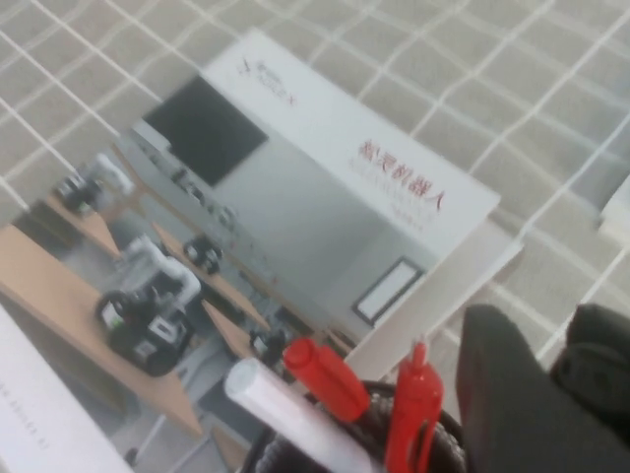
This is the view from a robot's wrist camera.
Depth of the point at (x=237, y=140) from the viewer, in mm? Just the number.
381
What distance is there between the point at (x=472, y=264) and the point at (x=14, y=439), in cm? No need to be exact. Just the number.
27
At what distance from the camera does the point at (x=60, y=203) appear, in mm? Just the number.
374
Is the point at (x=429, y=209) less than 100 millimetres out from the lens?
no
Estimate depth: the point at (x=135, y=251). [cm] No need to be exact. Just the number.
35
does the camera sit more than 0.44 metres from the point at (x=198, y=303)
no
